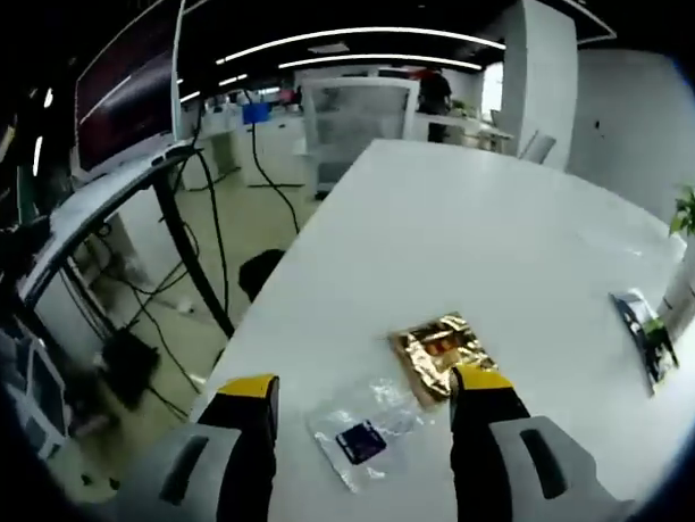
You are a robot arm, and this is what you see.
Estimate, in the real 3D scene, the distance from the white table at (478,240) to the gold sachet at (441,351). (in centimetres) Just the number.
16.5

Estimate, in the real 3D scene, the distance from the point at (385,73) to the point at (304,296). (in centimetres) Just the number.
489.5

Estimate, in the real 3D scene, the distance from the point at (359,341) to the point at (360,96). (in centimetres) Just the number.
86.6

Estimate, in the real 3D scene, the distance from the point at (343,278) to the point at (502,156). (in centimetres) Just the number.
81.2

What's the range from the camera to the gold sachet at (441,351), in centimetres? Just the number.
15.2

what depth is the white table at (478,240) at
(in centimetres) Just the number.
25.8

